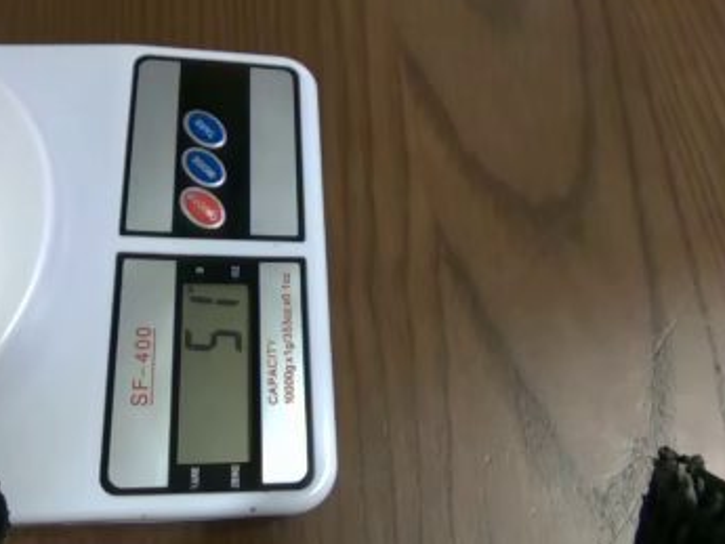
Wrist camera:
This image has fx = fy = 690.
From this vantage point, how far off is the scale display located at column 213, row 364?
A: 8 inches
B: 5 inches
A: 8 inches
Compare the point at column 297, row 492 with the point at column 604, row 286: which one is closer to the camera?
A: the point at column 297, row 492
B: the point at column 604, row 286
A: the point at column 297, row 492
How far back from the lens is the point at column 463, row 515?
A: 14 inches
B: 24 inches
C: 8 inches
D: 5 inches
C: 8 inches
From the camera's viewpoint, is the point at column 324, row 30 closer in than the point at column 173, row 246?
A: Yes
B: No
B: No
